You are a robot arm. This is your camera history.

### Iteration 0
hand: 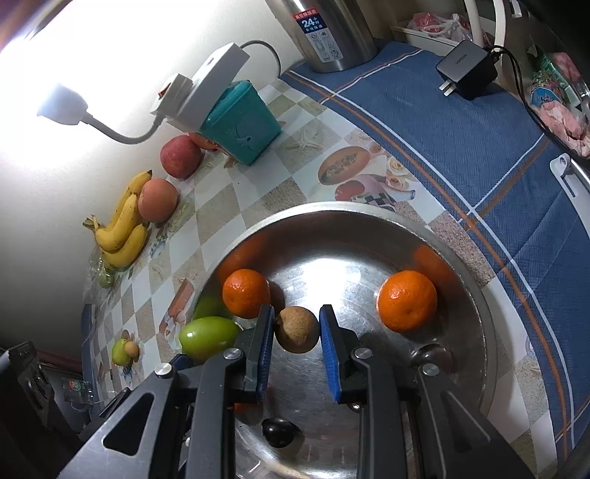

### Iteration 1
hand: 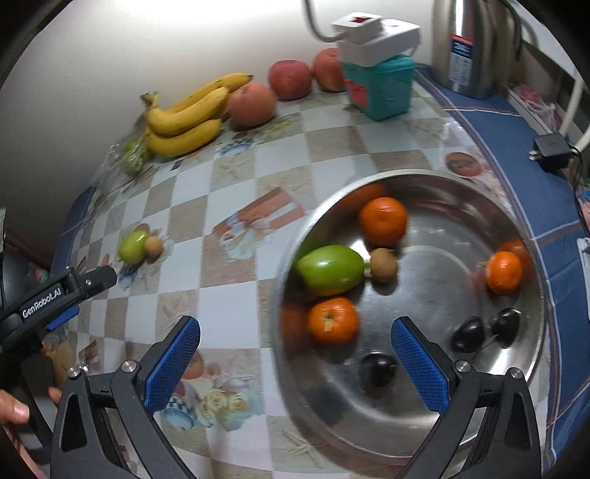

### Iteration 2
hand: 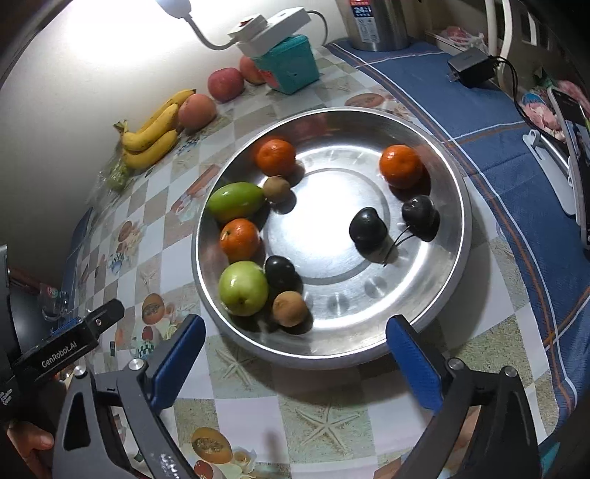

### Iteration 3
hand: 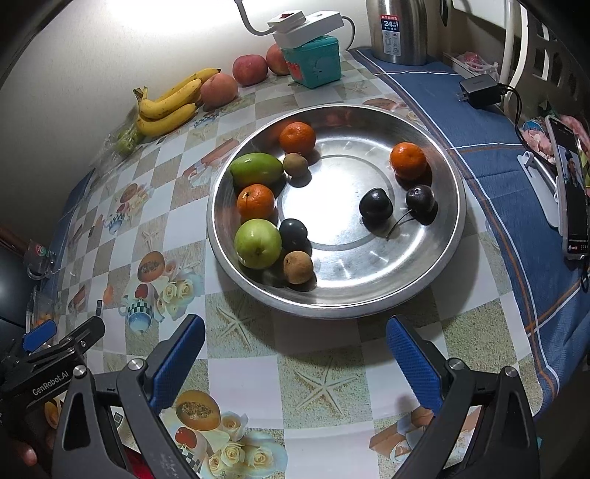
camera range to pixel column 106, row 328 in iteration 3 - 0.228 m
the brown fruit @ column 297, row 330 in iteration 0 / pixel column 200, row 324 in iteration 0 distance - 0.099 m
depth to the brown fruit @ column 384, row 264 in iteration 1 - 0.161 m
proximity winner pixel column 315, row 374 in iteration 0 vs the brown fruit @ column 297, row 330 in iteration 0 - the brown fruit @ column 297, row 330 in iteration 0
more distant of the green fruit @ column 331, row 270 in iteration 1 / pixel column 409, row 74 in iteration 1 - pixel column 409, row 74 in iteration 1
